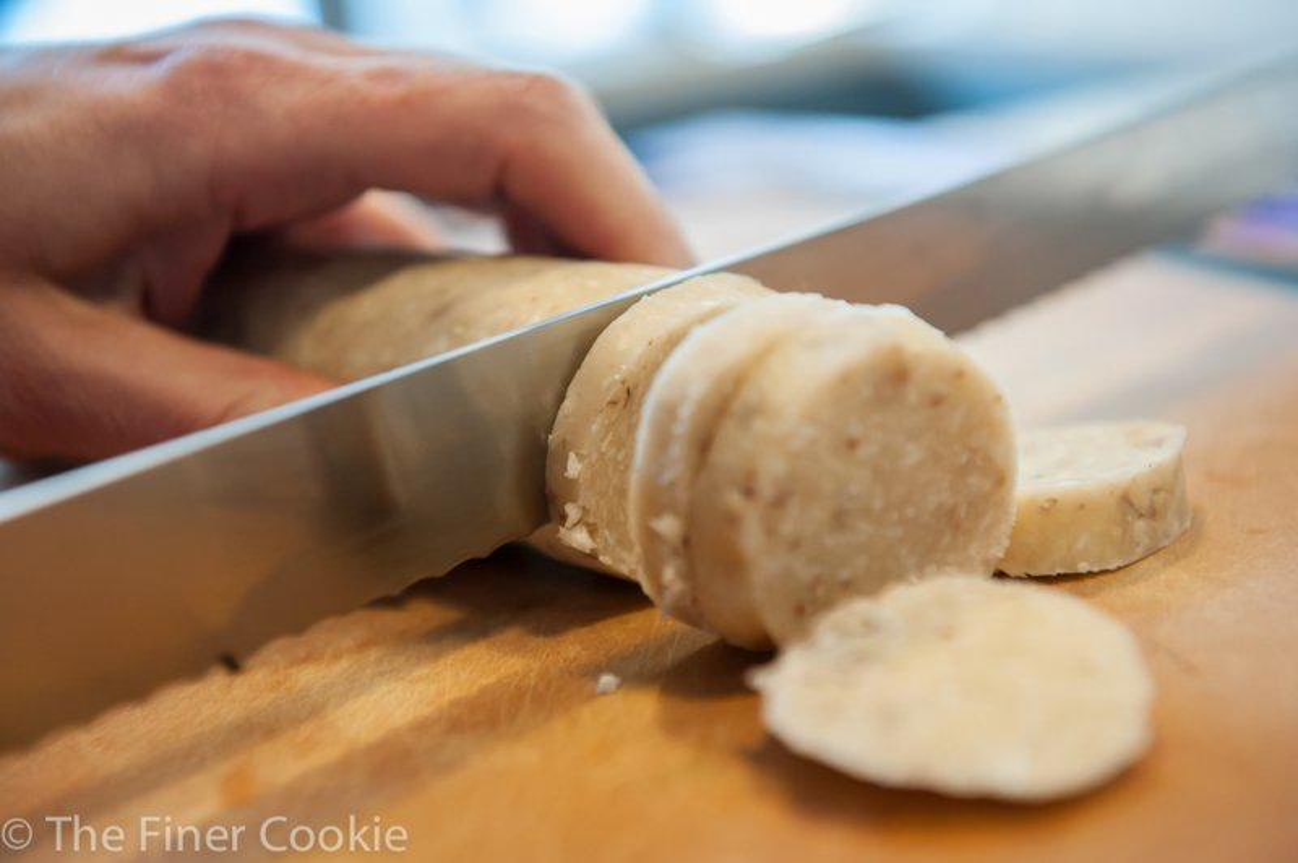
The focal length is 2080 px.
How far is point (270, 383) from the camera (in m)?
0.296
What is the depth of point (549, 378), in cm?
26.9
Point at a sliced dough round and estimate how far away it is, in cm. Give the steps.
Pixel: (966, 690)
Edge pixels: (752, 680), (1151, 696)
Apparent size = √((1151 − 752)² + (696 − 680)²) = 399 px
True size ≈ 4.4 cm
Distance = focal length × true size / apparent size = 2080 × 4.4 / 399 = 22.9 cm
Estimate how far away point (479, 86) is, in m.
0.310
